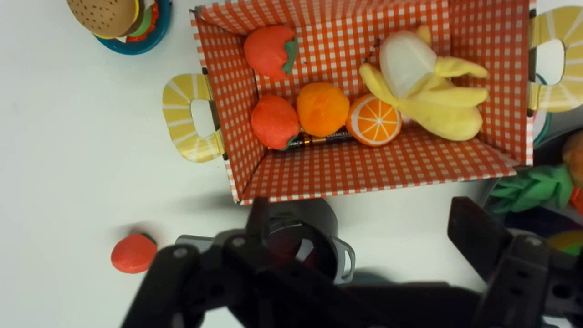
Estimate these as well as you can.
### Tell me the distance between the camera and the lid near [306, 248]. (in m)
about 0.359 metres

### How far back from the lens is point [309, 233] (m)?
about 0.355 metres

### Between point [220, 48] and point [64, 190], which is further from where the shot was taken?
point [64, 190]

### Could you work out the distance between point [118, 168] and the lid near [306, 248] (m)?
about 0.265 metres

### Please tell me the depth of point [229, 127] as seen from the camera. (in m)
about 0.313 metres

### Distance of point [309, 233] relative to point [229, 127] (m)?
about 0.139 metres

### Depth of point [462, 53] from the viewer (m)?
about 0.332 metres

